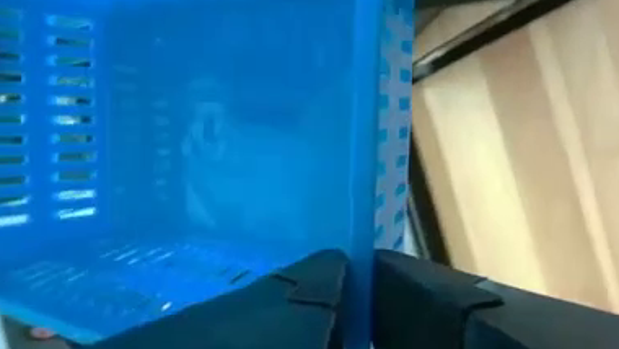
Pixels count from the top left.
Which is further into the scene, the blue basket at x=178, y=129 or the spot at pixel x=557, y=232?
The spot at pixel x=557, y=232.

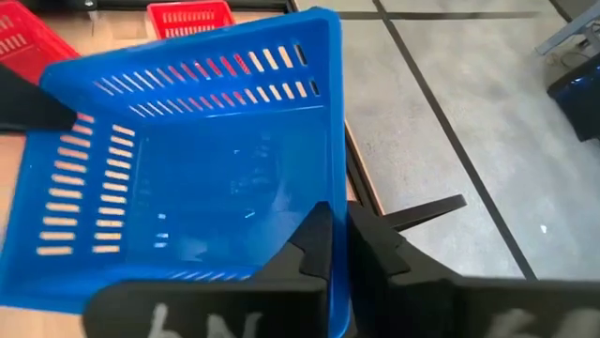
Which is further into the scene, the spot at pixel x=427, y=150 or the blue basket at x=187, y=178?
The spot at pixel x=427, y=150.

